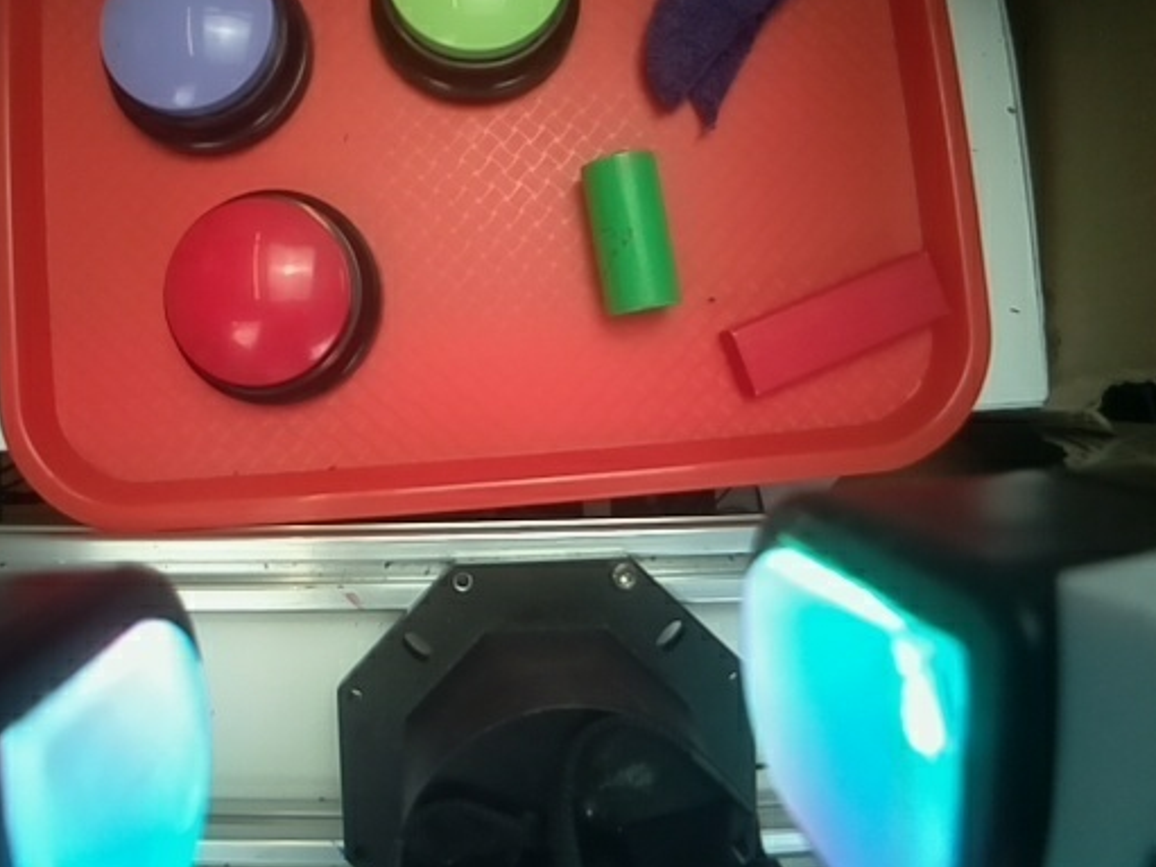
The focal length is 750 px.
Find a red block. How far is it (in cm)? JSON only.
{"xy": [831, 329], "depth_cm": 30.3}
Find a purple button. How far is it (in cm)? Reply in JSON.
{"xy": [193, 30], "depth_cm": 28.0}
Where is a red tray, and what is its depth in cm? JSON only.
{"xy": [478, 467], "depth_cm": 30.2}
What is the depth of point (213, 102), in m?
0.286
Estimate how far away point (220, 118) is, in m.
0.292
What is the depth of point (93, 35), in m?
0.312
